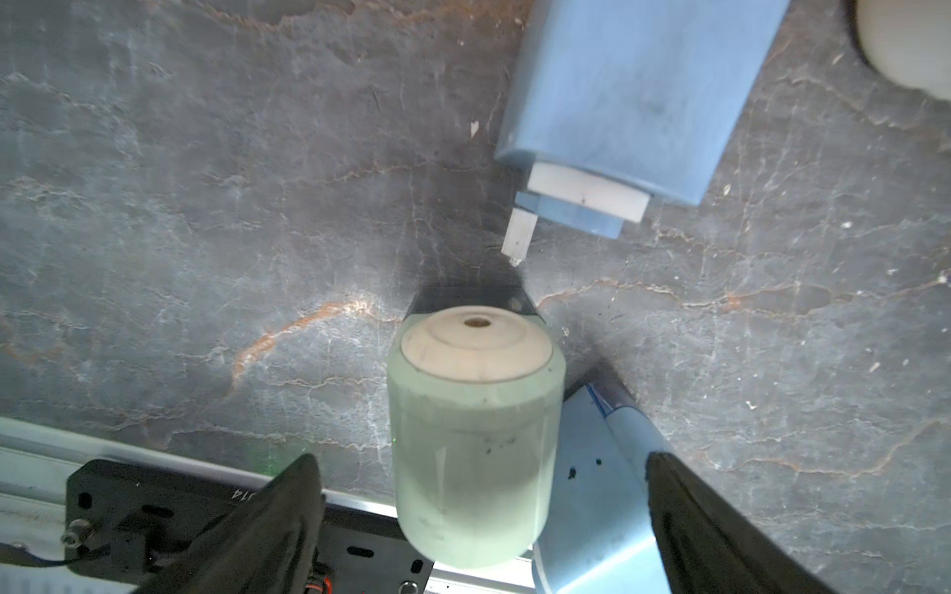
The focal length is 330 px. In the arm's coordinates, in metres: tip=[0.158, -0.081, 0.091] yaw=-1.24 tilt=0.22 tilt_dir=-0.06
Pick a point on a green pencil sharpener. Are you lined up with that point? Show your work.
Green pencil sharpener: pixel (473, 412)
Where the gripper would land: (480, 476)
Error right in the picture ≈ -0.002 m
Error up in the picture ≈ 0.024 m
Picture right, in the arm's axes = (cos(yaw), sin(yaw)) = (cos(-1.24), sin(-1.24)) = (0.325, -0.946)
Picture up, in the arm's axes = (-sin(yaw), cos(yaw)) = (0.946, 0.325)
Move = error right * picture right + error up * picture up = -0.002 * (0.325, -0.946) + 0.024 * (0.946, 0.325) = (0.022, 0.010) m
Target = tip + move = (0.158, -0.081) + (0.022, 0.010) = (0.180, -0.071) m
Length of the move = sqrt(0.022^2 + 0.010^2) = 0.024 m
Lined up (within 0.02 m)? 0.024 >= 0.02, so no
